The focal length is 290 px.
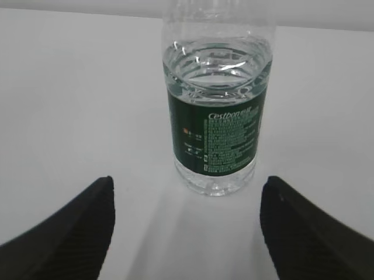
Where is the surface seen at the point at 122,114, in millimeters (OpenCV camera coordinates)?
(-64, -14, 277)

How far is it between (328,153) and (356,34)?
0.772ft

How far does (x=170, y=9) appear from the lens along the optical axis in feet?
1.543

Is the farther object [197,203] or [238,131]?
[197,203]

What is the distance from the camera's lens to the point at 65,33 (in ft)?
1.425

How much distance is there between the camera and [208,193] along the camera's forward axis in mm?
199

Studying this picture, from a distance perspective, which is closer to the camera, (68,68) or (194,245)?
(194,245)

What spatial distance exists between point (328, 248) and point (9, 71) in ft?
1.284

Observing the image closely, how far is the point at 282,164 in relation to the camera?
22.0cm

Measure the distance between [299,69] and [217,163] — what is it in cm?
20.3

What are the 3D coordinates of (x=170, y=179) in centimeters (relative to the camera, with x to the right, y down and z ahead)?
(-1.3, 3.8, 21.5)

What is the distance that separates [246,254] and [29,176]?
0.560ft

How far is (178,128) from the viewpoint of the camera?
0.169m

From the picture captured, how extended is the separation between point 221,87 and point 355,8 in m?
0.361

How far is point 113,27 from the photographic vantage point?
441 mm

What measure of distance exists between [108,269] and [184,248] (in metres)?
0.045

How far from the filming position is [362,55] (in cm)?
33.5

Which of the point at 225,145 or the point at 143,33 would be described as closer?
the point at 225,145

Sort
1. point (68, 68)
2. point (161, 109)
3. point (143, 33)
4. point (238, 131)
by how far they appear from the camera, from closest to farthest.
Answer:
point (238, 131) < point (161, 109) < point (68, 68) < point (143, 33)

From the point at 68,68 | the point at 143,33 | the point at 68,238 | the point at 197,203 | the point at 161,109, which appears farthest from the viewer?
the point at 143,33

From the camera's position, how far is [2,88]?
325 mm

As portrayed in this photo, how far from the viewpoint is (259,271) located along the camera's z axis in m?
0.162

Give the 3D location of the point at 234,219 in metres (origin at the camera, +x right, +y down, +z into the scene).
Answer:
(0.030, 0.059, 0.187)
